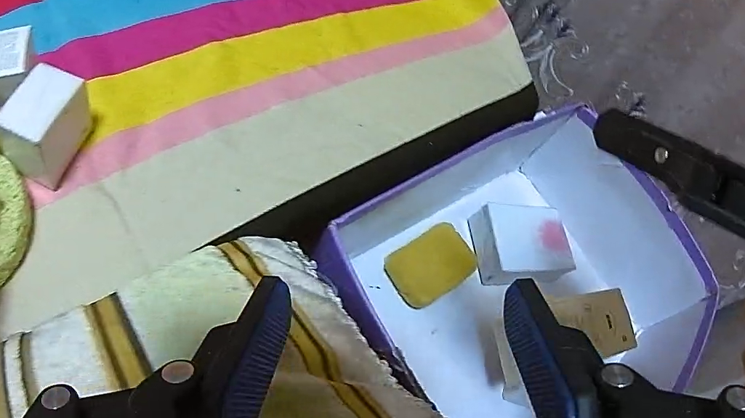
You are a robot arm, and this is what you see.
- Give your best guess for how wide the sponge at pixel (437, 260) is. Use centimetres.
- 6.6 centimetres
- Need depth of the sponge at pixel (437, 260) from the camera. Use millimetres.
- 339 millimetres
